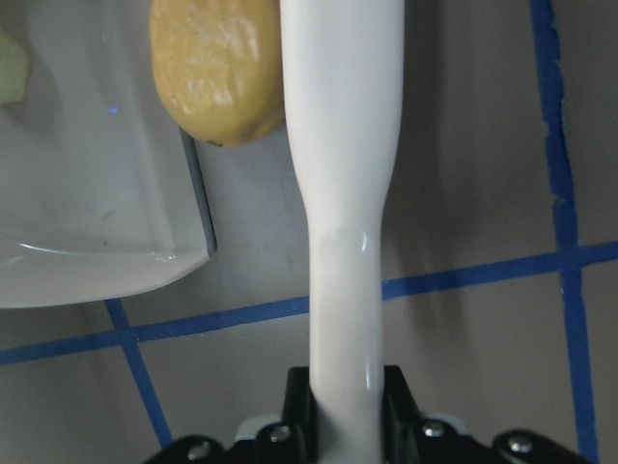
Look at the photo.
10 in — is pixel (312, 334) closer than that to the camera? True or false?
true
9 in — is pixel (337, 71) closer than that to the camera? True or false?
true
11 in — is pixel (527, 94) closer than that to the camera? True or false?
true
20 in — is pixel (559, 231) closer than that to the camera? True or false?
true
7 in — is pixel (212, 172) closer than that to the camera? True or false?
false
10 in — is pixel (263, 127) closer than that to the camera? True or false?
true
